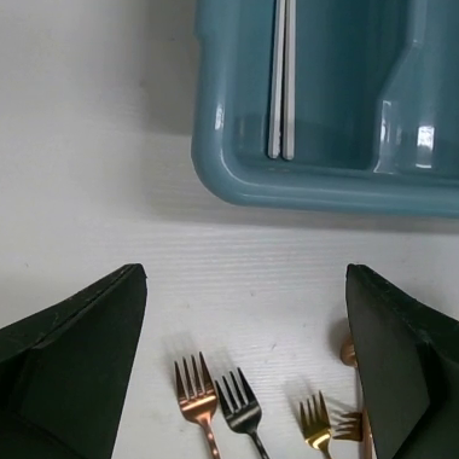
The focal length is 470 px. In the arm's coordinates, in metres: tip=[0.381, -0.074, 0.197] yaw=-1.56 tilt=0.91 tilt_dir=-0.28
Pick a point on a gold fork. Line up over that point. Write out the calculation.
Gold fork: at (199, 400)
Where the gripper would land: (159, 240)
Error right in the picture ~ 0.027 m
Error up in the picture ~ -0.116 m
Picture right, in the arm's axes = (cos(yaw), sin(yaw)) = (cos(-1.56), sin(-1.56)) = (0.011, -1.000)
Picture up, in the arm's axes = (-sin(yaw), cos(yaw)) = (1.000, 0.011)
Move = error right * picture right + error up * picture up = 0.027 * (0.011, -1.000) + (-0.116) * (1.000, 0.011) = (-0.116, -0.028) m
Target = tip + move = (0.381, -0.074) + (-0.116, -0.028) = (0.265, -0.102) m
Length of the move = sqrt((-0.116)**2 + (-0.028)**2) = 0.119 m
Lined up already (within 0.02 m)? 0.119 >= 0.02, so no
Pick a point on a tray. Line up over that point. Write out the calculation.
Tray: at (376, 126)
Where the gripper would land: (159, 240)
Error right in the picture ~ 0.137 m
Error up in the picture ~ 0.076 m
Picture right, in the arm's axes = (cos(yaw), sin(yaw)) = (cos(-1.56), sin(-1.56)) = (0.011, -1.000)
Picture up, in the arm's axes = (-sin(yaw), cos(yaw)) = (1.000, 0.011)
Move = error right * picture right + error up * picture up = 0.137 * (0.011, -1.000) + 0.076 * (1.000, 0.011) = (0.078, -0.136) m
Target = tip + move = (0.381, -0.074) + (0.078, -0.136) = (0.459, -0.210) m
Length of the move = sqrt(0.078**2 + (-0.136)**2) = 0.157 m
Lined up already (within 0.02 m)? 0.157 >= 0.02, so no
